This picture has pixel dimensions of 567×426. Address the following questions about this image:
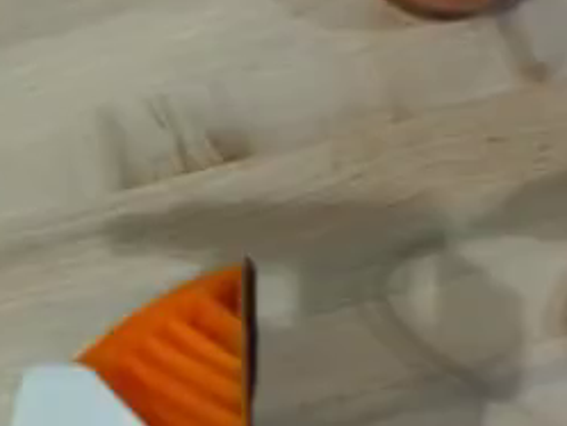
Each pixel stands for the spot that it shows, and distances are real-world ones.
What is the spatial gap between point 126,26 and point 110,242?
12.2 cm

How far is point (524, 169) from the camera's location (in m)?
0.455

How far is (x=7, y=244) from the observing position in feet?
1.427

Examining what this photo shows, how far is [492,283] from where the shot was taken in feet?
1.453

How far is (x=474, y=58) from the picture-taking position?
465 mm

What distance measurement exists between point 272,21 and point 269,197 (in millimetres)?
98

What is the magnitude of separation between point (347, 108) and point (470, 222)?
8.9cm

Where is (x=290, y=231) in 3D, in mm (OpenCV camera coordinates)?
(3, 10, 440)

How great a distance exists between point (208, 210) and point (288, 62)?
0.093 m

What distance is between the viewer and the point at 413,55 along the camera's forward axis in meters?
0.463

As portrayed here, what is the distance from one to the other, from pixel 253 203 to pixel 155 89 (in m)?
0.085

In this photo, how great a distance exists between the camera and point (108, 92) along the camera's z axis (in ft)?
1.508

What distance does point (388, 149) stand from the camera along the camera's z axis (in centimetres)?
45.3

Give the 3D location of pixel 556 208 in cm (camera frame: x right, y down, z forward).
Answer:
(14.4, -0.2, 45.0)

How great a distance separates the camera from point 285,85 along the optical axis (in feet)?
1.504

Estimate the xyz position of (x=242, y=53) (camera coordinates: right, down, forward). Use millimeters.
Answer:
(-23, -86, 464)

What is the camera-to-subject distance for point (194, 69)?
18.20 inches
